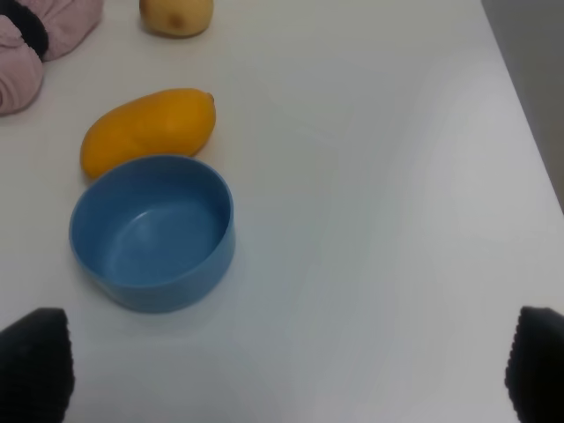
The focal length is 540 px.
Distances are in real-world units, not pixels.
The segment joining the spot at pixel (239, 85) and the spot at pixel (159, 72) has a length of 3.4 inches.
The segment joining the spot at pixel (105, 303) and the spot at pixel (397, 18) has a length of 17.0 inches.
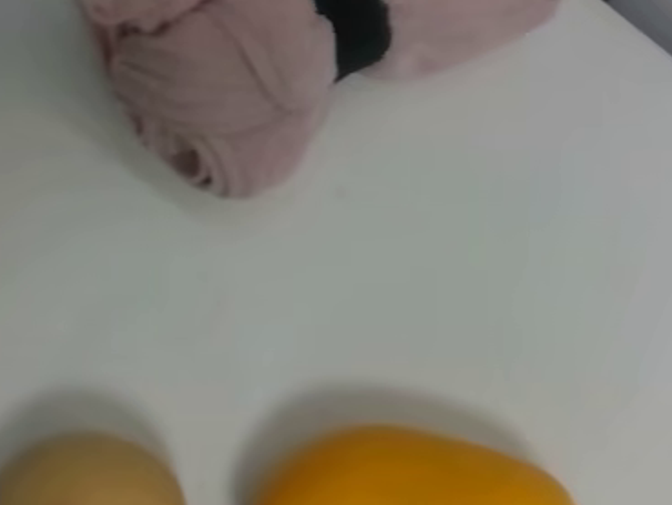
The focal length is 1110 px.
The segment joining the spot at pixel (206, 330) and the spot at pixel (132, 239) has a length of 1.8 inches.
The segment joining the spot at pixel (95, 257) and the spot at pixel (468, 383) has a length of 6.3 inches.
